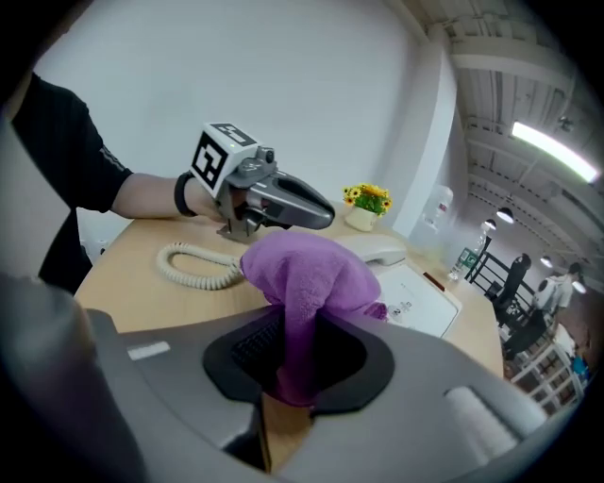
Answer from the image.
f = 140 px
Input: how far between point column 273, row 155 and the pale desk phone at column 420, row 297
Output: 10.8 inches
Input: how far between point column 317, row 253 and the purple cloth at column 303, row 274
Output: 0.8 inches
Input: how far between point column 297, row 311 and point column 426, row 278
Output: 7.4 inches
